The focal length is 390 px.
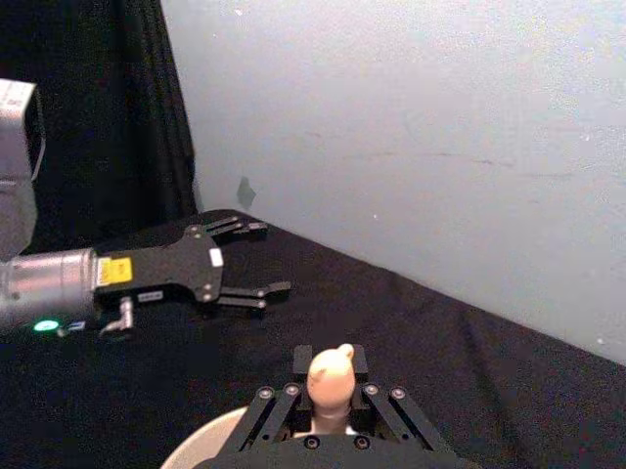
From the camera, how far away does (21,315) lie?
268 mm

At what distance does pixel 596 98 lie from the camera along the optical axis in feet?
1.08

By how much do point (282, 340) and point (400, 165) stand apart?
264mm

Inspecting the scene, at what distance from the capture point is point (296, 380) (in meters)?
0.14

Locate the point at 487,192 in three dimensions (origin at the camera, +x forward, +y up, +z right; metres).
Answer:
(0.424, 0.046, 0.196)

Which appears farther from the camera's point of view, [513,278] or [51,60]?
[51,60]

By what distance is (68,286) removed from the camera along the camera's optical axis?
0.28 meters

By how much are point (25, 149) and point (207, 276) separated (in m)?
0.15

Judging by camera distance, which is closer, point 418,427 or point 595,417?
point 418,427

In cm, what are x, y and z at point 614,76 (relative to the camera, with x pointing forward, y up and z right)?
(31.6, 13.1, 25.1)

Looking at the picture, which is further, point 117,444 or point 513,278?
point 513,278

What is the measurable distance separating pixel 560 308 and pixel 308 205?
1.287 feet

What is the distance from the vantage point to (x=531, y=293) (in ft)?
1.38

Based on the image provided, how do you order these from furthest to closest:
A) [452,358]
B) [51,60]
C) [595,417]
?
1. [51,60]
2. [452,358]
3. [595,417]

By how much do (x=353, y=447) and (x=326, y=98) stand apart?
52.6cm

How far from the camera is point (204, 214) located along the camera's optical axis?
830 millimetres

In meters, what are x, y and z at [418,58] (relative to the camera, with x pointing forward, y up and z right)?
(0.435, 0.201, 0.122)

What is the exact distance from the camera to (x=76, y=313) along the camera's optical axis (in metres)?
0.28

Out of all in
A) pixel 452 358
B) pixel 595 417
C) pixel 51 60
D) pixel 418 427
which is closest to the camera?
pixel 418 427

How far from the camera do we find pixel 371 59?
48.1cm

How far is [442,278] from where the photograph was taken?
1.650 ft

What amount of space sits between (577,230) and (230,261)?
0.47m

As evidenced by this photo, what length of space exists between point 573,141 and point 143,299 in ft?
1.31
